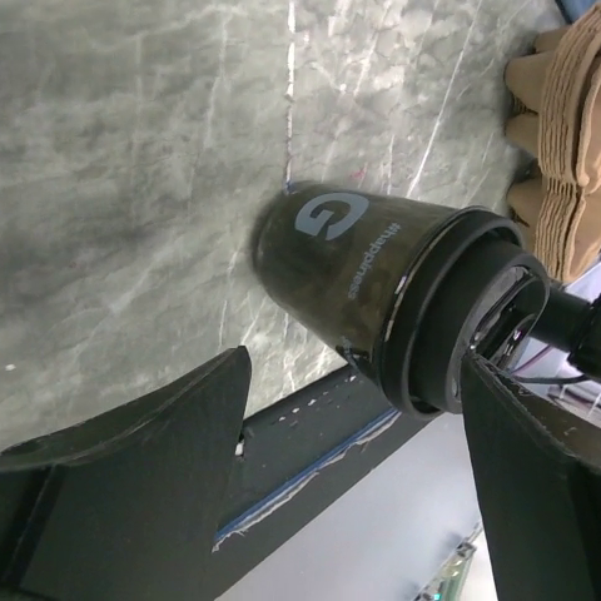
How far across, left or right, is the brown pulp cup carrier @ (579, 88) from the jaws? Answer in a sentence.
Measured left/right from the fingertips, the brown pulp cup carrier @ (579, 88) sits 12.9cm right.
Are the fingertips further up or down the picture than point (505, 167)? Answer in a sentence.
In the picture, the fingertips appear further down.
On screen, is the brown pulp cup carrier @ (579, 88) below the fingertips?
No.
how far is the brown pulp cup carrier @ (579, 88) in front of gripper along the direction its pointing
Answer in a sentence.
Ignoring sideways offset, the brown pulp cup carrier @ (579, 88) is ahead of the fingertips along the approach axis by 21.1cm.
